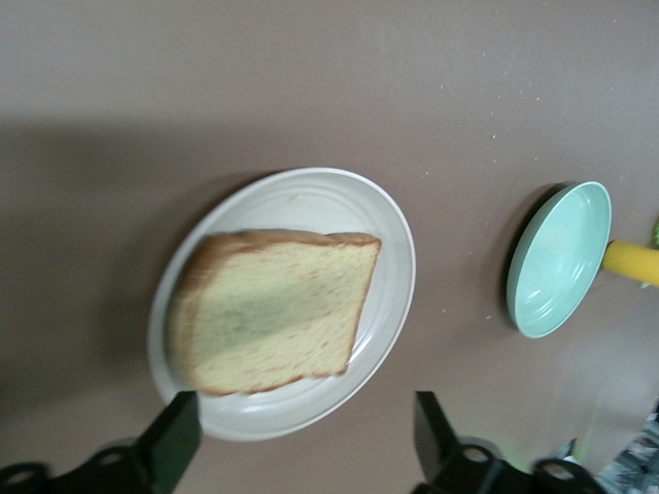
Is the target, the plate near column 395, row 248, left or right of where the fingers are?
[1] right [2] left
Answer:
[1]
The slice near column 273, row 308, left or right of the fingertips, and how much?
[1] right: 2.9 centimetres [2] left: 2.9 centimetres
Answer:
[2]
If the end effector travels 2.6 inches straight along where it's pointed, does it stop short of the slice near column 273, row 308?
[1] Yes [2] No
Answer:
[1]
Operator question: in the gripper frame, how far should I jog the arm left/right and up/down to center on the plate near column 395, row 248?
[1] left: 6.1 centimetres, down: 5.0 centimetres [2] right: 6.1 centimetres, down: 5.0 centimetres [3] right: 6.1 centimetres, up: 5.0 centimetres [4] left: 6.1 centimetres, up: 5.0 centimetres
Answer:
[3]
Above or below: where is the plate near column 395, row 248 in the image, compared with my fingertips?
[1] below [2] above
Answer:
[2]
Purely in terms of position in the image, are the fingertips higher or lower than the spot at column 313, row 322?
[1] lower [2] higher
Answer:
[1]
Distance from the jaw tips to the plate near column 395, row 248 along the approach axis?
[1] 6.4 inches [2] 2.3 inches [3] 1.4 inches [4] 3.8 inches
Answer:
[1]
